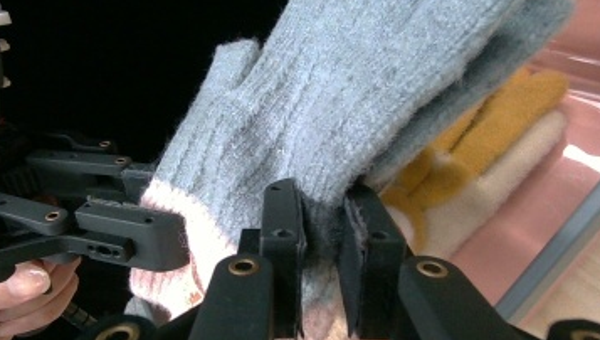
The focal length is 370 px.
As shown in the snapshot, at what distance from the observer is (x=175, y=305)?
14.9 centimetres

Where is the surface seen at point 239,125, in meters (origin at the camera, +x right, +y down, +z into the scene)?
(-0.021, -0.015, 0.125)

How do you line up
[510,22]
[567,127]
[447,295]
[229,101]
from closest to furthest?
[447,295], [510,22], [229,101], [567,127]

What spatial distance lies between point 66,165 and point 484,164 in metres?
0.206

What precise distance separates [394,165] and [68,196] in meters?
0.168

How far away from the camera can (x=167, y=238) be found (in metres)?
0.121

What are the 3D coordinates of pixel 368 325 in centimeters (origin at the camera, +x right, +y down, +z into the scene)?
(1.4, 3.3, 7.6)

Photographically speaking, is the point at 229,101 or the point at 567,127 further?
the point at 567,127

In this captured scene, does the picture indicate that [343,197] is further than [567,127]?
No

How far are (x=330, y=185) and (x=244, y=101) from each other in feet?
0.189

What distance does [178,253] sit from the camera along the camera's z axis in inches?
5.00

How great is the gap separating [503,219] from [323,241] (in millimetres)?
145

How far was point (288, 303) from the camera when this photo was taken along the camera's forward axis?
0.074 meters

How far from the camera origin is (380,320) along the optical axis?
76 millimetres

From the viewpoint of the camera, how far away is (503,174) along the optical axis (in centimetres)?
18.3

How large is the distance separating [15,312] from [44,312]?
1.5 centimetres

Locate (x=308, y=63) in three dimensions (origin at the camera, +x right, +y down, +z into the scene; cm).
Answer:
(0.2, -3.3, 11.5)

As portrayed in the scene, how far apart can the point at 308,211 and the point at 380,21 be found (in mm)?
51

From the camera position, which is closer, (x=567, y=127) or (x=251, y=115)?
(x=251, y=115)

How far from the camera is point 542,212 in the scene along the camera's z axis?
0.620 ft

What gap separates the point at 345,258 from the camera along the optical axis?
0.088 meters

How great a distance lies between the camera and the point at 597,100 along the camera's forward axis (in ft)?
0.632

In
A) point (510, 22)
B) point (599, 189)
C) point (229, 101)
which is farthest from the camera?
point (229, 101)
